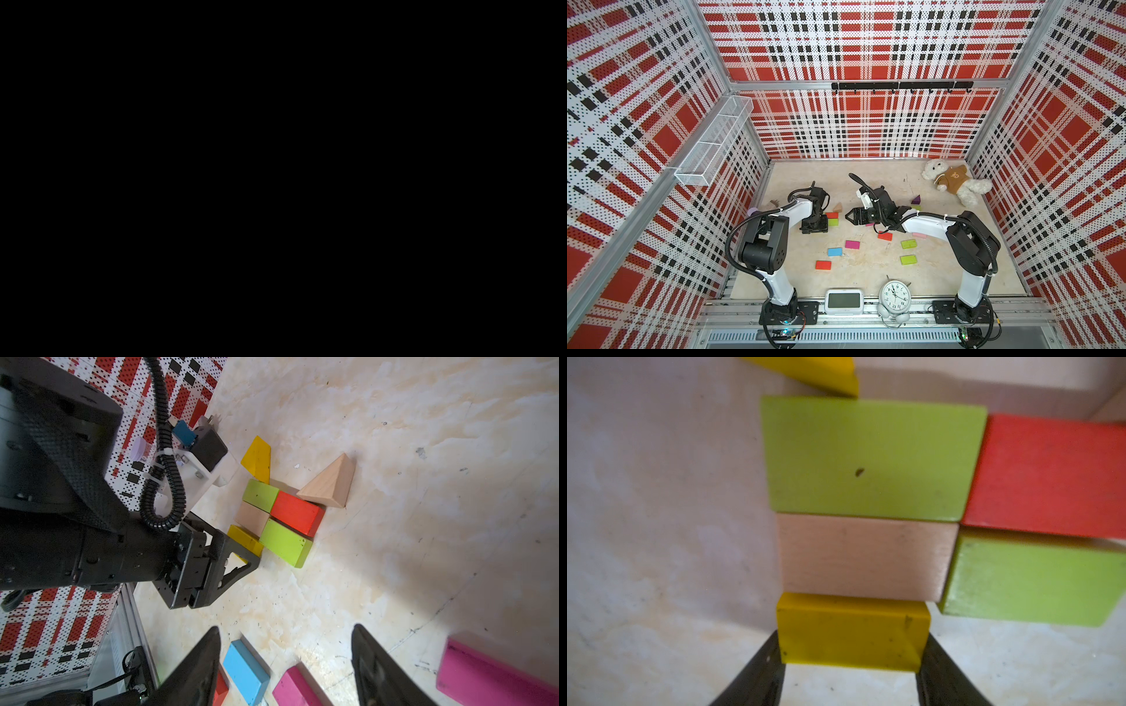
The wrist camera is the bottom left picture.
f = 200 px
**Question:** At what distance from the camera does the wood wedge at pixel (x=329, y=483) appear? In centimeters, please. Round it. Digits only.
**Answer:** 18

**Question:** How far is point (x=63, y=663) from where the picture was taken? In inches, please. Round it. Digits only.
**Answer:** 20

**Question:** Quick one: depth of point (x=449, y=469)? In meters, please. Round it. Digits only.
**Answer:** 0.15

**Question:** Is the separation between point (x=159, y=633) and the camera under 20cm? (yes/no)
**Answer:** no

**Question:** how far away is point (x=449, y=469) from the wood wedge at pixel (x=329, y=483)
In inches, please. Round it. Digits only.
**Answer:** 3

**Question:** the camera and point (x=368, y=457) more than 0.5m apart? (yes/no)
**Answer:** no

